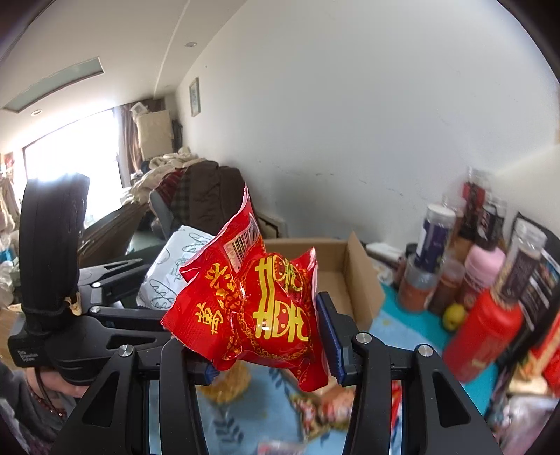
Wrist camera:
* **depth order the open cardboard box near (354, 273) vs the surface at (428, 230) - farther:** the open cardboard box near (354, 273)
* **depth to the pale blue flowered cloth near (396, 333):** 34.0 centimetres
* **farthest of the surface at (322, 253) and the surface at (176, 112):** the surface at (176, 112)
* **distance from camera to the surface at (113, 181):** 274.9 centimetres
